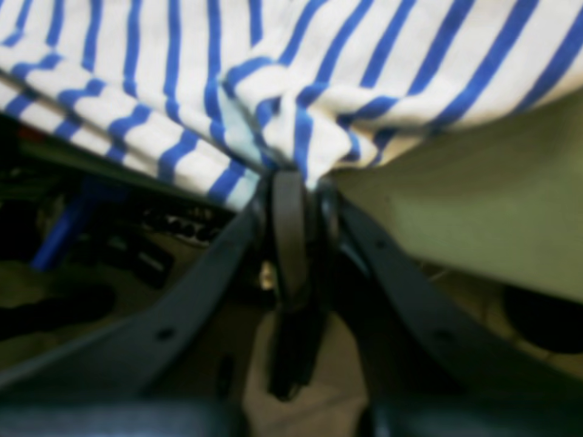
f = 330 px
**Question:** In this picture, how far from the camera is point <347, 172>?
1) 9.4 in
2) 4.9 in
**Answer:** 2) 4.9 in

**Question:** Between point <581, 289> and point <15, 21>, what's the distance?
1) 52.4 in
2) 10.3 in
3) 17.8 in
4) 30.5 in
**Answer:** 2) 10.3 in

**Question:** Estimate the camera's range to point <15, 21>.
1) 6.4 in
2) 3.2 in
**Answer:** 1) 6.4 in

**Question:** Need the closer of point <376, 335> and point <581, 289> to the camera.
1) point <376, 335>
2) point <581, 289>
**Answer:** 1) point <376, 335>

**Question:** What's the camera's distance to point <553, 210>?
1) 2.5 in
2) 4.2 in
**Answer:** 2) 4.2 in

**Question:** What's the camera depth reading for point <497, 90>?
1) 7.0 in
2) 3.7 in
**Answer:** 2) 3.7 in

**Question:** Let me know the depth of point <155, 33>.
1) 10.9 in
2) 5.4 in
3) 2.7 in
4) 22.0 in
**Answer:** 2) 5.4 in

